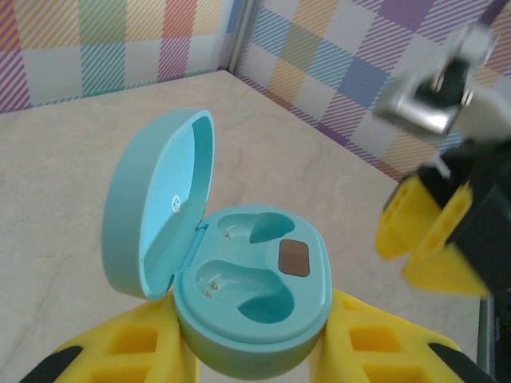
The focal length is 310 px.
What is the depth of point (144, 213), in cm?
6.1
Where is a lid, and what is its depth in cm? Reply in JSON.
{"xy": [132, 233], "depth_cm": 6.2}
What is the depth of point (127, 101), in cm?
57.2
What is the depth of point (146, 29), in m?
0.590
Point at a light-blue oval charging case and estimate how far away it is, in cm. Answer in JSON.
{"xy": [247, 267], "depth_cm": 8.2}
